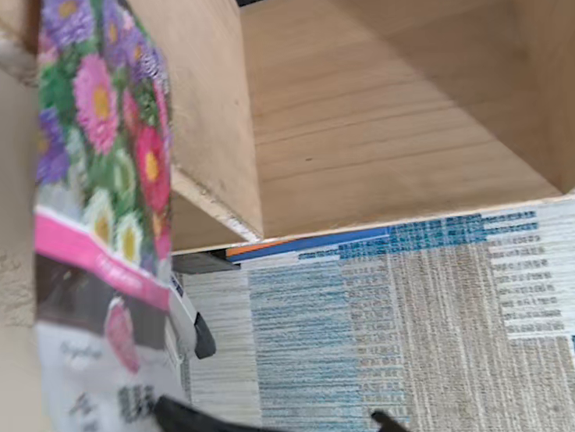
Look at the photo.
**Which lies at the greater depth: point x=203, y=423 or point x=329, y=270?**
Point x=329, y=270

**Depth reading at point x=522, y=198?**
~0.400 m

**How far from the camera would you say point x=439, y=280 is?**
~0.792 m

